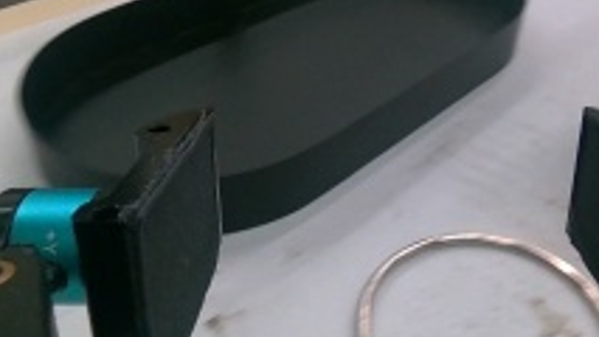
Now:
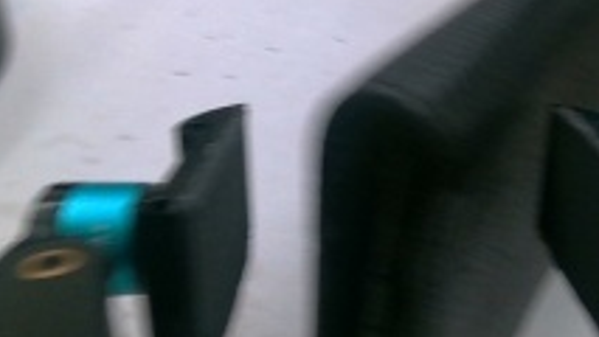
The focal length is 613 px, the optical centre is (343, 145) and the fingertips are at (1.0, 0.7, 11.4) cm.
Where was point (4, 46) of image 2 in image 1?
[518, 46]
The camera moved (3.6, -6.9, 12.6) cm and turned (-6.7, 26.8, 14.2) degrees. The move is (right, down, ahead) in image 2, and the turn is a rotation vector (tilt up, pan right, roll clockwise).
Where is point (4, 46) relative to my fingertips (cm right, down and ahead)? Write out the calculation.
Same point in image 1: (518, 46)
Lens distortion: small
Corrected for the turn = (518, 46) rotated by (6.7, -26.8, -14.2) degrees = (189, -33)
Disparity in x = 189 - 4 = 185 px
Pixels from centre = 189 - 343 = -154 px
Depth = (focal length × move right - pixels from centre × move ahead) / disparity = (613 × 3.6 - (-154) × 12.6) / 185 = (2206.8 - (-1940.4)) / 185 = 4147.2 / 185 = 22.4 cm
Right of the camera = (x - centre x) × depth / focal length = (4 - 343) × 22.4 / 613 = -12.4 cm
Down from the camera = (y - centre y) × depth / focal length = (46 - 145) × 22.4 / 613 = -3.6 cm
From the fingertips = (right, down, depth) - fingertips = (-12.4, -3.6, 22.4) - (1.0, 0.7, 11.4) = (-13.4, -4.3, 11.0) cm
Between the fingers? no
